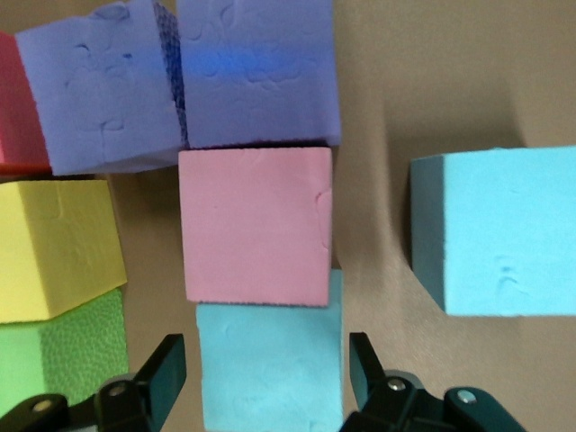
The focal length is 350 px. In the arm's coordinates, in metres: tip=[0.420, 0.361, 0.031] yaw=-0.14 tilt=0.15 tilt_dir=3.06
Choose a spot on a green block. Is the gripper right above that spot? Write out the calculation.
Green block: at (59, 364)
Spot straight below the gripper: (267, 344)
Offset right in the image ≈ -0.102 m
Offset up in the image ≈ -0.012 m
Image right, in the arm's axes = (cos(yaw), sin(yaw)) = (cos(-0.14), sin(-0.14)) = (0.990, -0.140)
Image up, in the arm's axes = (-sin(yaw), cos(yaw)) = (0.140, 0.990)
Move = offset right · image right + offset up · image up = -0.102 · (0.990, -0.140) + (-0.012) · (0.140, 0.990) = (-0.103, 0.002) m
Goal = tip + move = (0.420, 0.361) + (-0.103, 0.002) = (0.317, 0.363) m
Distance to move = √((-0.103)² + 0.002²) = 0.103 m
Lined up (within 0.02 m)? 0.103 ≥ 0.02, so no
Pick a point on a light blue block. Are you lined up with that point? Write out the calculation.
Light blue block: at (270, 364)
Spot straight below the gripper: (267, 344)
Offset right in the image ≈ 0.006 m
Offset up in the image ≈ 0.003 m
Image right, in the arm's axes = (cos(yaw), sin(yaw)) = (cos(-0.14), sin(-0.14)) = (0.990, -0.140)
Image up, in the arm's axes = (-sin(yaw), cos(yaw)) = (0.140, 0.990)
Move = offset right · image right + offset up · image up = 0.006 · (0.990, -0.140) + 0.003 · (0.140, 0.990) = (0.006, 0.002) m
Goal = tip + move = (0.420, 0.361) + (0.006, 0.002) = (0.426, 0.363) m
Distance to move = √(0.006² + 0.002²) = 0.006 m
Lined up (within 0.02 m)? 0.006 < 0.02, so yes
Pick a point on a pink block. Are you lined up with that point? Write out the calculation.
Pink block: at (256, 225)
Spot straight below the gripper: (267, 344)
Offset right in the image ≈ 0.001 m
Offset up in the image ≈ 0.060 m
Image right, in the arm's axes = (cos(yaw), sin(yaw)) = (cos(-0.14), sin(-0.14)) = (0.990, -0.140)
Image up, in the arm's axes = (-sin(yaw), cos(yaw)) = (0.140, 0.990)
Move = offset right · image right + offset up · image up = 0.001 · (0.990, -0.140) + 0.060 · (0.140, 0.990) = (0.009, 0.059) m
Goal = tip + move = (0.420, 0.361) + (0.009, 0.059) = (0.429, 0.420) m
Distance to move = √(0.009² + 0.059²) = 0.060 m
Lined up (within 0.02 m)? 0.060 ≥ 0.02, so no
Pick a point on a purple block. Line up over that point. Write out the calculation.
Purple block: at (257, 67)
Spot straight below the gripper: (267, 344)
Offset right in the image ≈ 0.002 m
Offset up in the image ≈ 0.119 m
Image right, in the arm's axes = (cos(yaw), sin(yaw)) = (cos(-0.14), sin(-0.14)) = (0.990, -0.140)
Image up, in the arm's axes = (-sin(yaw), cos(yaw)) = (0.140, 0.990)
Move = offset right · image right + offset up · image up = 0.002 · (0.990, -0.140) + 0.119 · (0.140, 0.990) = (0.019, 0.118) m
Goal = tip + move = (0.420, 0.361) + (0.019, 0.118) = (0.439, 0.479) m
Distance to move = √(0.019² + 0.118²) = 0.120 m
Lined up before moving (within 0.02 m)? 0.120 ≥ 0.02, so no
